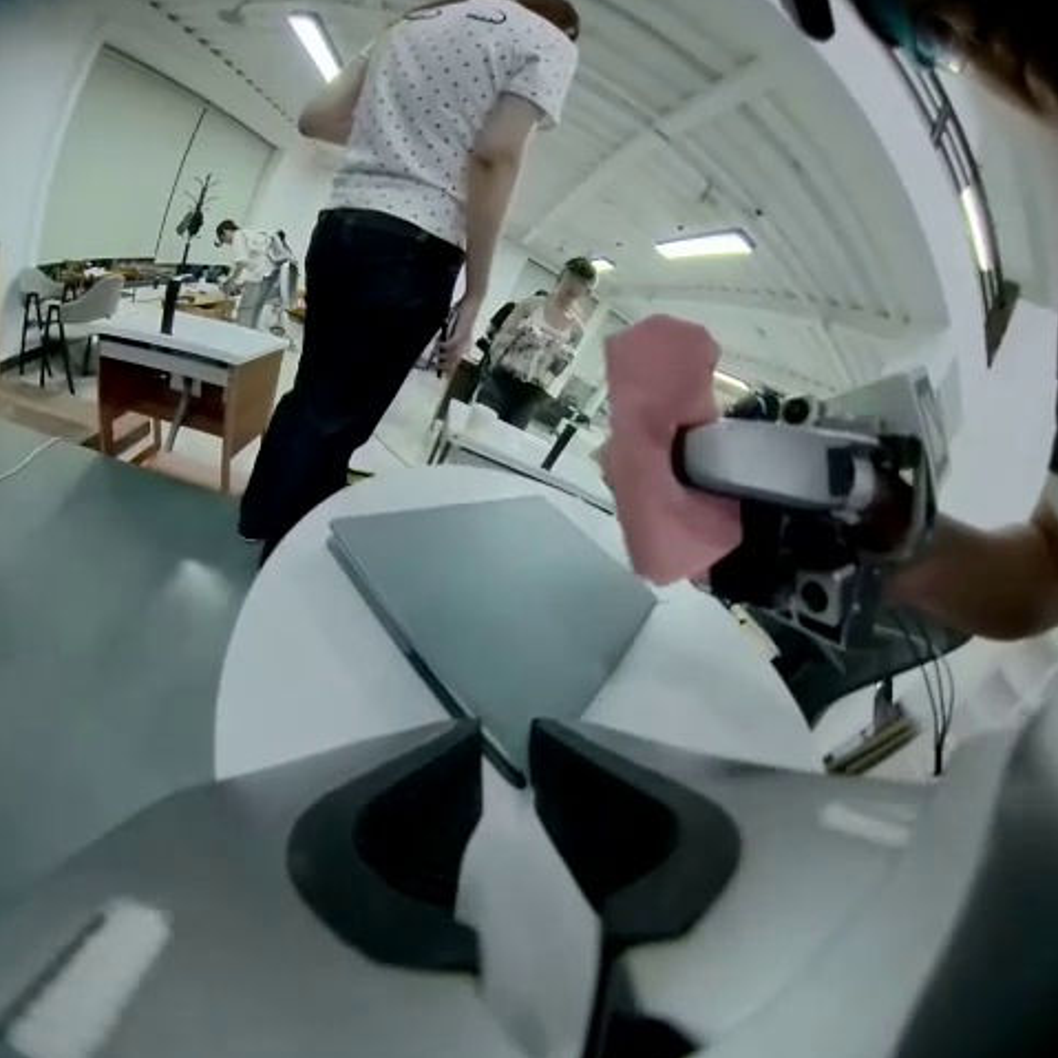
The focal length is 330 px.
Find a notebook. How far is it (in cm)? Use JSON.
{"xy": [493, 590], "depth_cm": 19.2}
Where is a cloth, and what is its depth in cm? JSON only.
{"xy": [659, 442], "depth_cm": 11.0}
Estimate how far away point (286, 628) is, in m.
0.124
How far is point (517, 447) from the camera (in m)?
1.206
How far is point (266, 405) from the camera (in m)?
1.125
